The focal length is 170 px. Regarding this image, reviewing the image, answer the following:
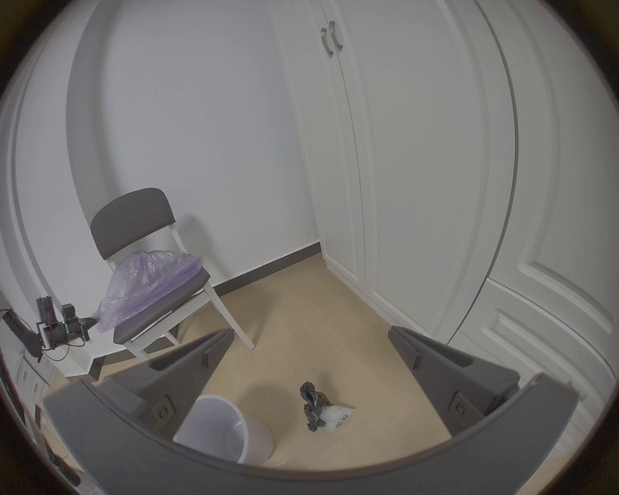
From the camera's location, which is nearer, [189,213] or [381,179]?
[381,179]

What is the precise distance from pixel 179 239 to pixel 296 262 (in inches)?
30.37

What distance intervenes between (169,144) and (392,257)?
114.4 cm

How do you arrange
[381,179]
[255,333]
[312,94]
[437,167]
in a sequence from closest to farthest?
[437,167], [381,179], [312,94], [255,333]

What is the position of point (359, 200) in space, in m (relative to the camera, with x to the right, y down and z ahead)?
(0.167, -0.159, 0.535)

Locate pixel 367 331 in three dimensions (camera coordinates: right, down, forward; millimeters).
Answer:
(253, 362, 656)

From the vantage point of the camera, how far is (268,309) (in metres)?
0.88

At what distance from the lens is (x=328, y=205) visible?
74.2 cm

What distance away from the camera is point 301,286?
3.281 ft

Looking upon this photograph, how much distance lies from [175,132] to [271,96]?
562 millimetres

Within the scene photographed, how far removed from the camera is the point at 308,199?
1083mm

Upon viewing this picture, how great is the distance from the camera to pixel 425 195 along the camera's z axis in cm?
31.6

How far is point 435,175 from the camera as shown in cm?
27.5

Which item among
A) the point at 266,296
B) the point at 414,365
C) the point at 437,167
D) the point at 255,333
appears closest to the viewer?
the point at 414,365

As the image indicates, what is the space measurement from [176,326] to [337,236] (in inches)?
43.60

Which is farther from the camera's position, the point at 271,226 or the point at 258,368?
the point at 271,226

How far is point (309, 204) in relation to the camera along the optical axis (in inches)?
43.26

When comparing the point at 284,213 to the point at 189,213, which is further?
the point at 284,213

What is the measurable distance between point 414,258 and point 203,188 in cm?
100.4

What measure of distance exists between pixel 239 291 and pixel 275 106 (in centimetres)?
117.6

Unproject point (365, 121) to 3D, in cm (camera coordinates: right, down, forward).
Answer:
(14.9, -33.5, 36.5)

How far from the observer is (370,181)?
454mm

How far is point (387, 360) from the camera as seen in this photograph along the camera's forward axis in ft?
1.73
